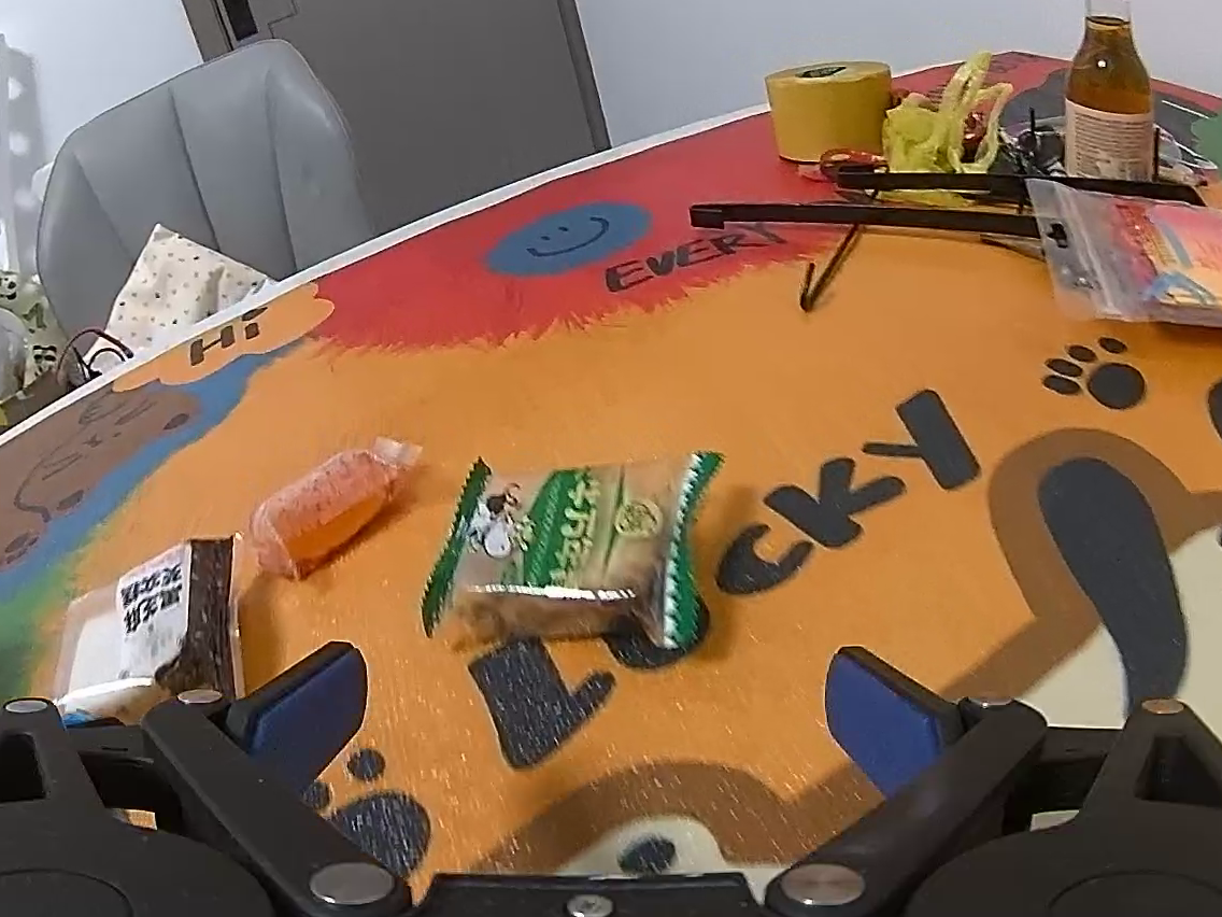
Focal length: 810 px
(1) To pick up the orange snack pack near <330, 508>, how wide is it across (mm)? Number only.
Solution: 27
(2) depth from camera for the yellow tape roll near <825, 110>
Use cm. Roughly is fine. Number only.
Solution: 42
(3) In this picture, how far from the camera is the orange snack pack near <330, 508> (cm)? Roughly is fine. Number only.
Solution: 26
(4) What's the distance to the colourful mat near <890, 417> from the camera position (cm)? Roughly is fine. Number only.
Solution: 25
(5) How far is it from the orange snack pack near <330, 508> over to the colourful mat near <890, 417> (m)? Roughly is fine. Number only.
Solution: 0.19
